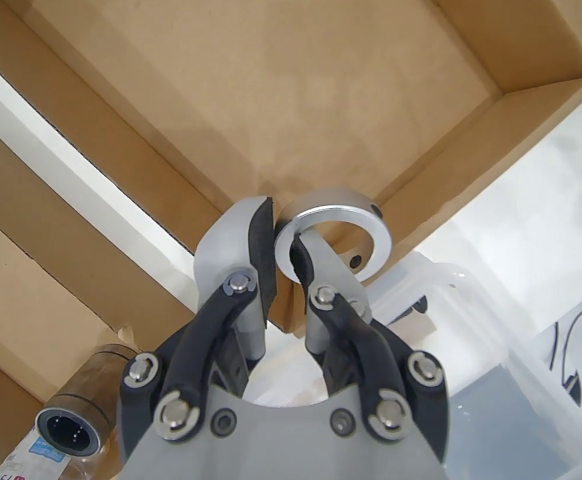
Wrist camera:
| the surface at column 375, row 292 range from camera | 14 centimetres |
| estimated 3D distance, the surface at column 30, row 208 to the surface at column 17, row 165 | 5 centimetres |
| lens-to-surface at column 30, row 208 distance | 18 centimetres |
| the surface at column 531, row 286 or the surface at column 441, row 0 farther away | the surface at column 531, row 286 |
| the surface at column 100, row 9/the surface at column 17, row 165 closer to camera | the surface at column 100, row 9 |
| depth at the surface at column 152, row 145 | 20 centimetres |
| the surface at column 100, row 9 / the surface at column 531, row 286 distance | 39 centimetres |
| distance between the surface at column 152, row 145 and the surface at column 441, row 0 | 21 centimetres |
